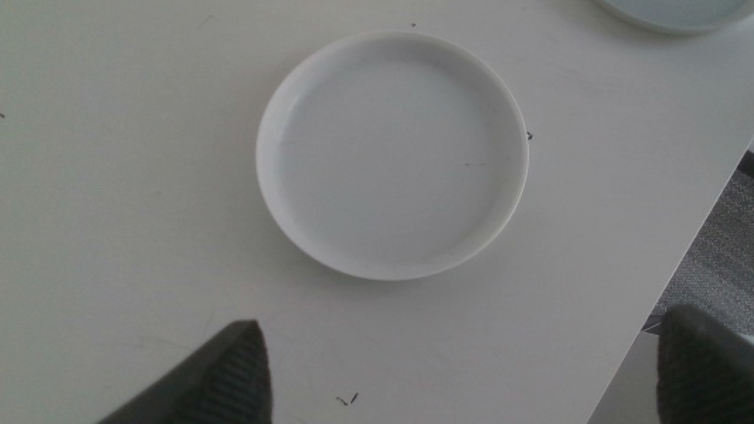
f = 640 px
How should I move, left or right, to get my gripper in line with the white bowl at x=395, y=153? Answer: Hmm, left.
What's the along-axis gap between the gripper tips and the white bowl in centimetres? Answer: About 31.2 cm along the axis.
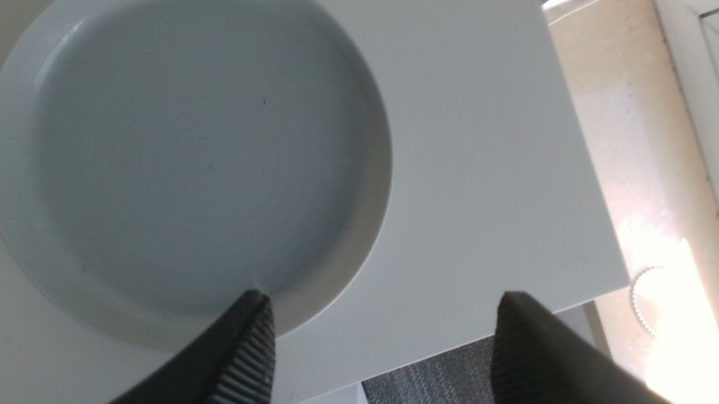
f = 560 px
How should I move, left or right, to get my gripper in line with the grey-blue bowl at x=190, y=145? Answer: Hmm, left.
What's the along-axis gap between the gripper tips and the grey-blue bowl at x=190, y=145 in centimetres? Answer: About 16.3 cm along the axis.
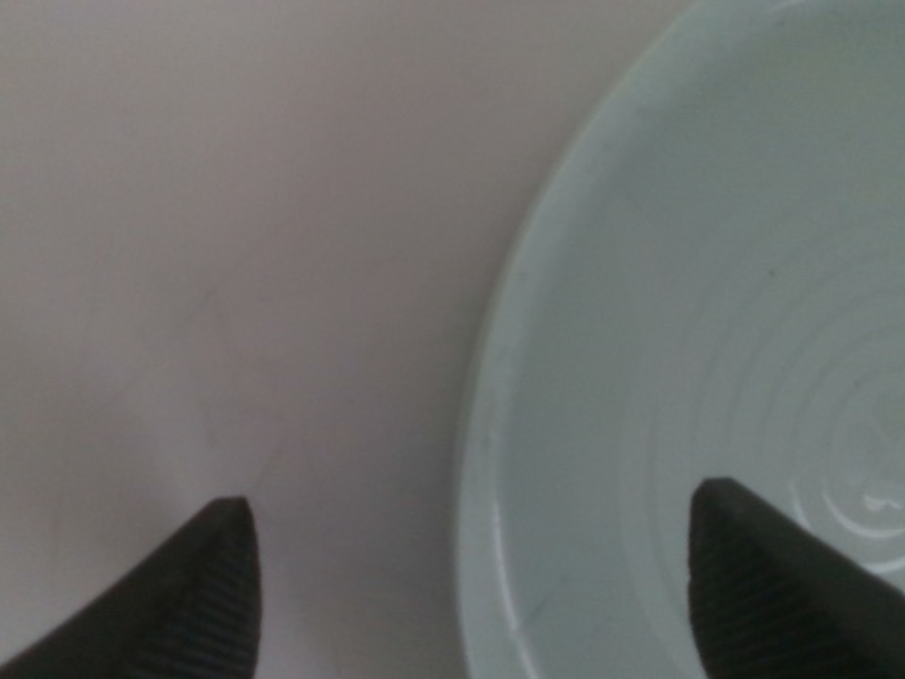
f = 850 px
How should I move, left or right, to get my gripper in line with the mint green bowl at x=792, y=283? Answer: Hmm, right.
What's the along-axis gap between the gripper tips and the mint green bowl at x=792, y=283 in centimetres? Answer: About 5.1 cm along the axis.
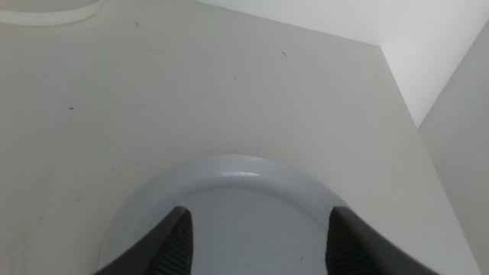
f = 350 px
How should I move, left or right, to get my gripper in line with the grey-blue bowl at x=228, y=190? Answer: Hmm, left.
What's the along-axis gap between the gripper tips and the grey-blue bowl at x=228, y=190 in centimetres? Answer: About 14.9 cm along the axis.
